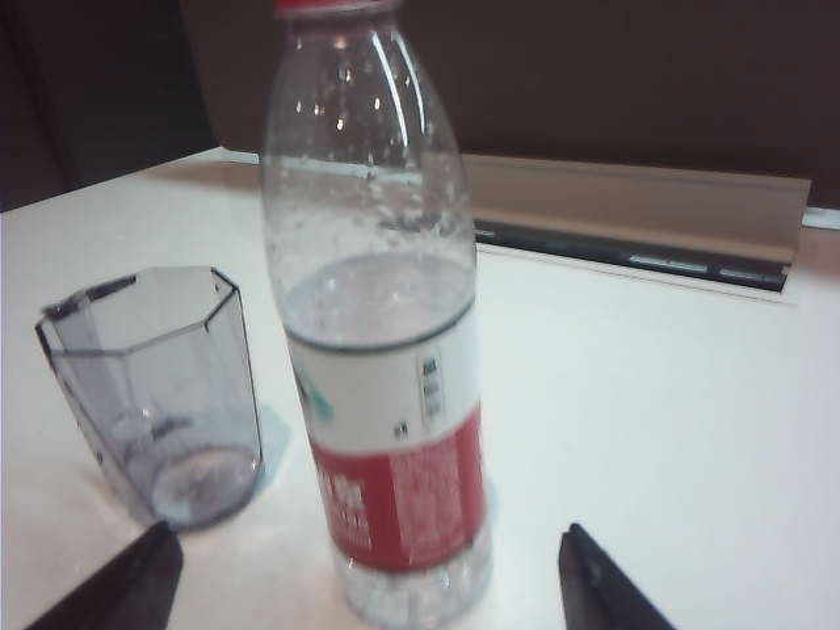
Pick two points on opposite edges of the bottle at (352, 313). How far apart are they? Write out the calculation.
Actual span: about 5.6 cm
Endpoints: (281, 317), (474, 307)
Span in the image = sqrt((474 - 281)^2 + (317 - 307)^2) = 193 px
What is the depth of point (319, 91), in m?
0.14
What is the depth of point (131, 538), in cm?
27.9
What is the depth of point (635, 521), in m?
0.26
